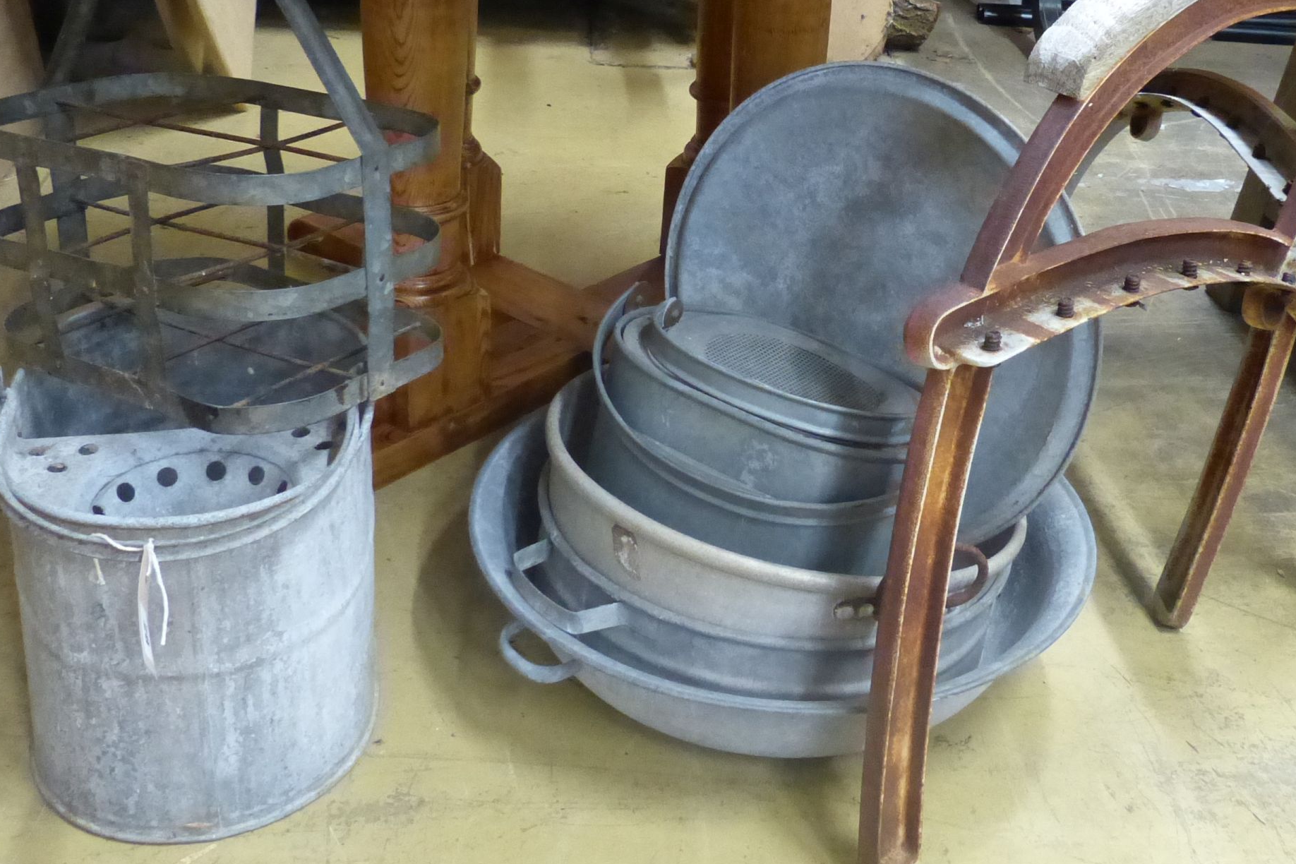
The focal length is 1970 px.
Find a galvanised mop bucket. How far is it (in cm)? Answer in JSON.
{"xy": [186, 608], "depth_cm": 147.7}
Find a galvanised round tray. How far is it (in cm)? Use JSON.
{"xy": [877, 248], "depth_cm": 177.7}
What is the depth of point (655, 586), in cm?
162.2
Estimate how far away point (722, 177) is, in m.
1.81
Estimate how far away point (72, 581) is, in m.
1.47
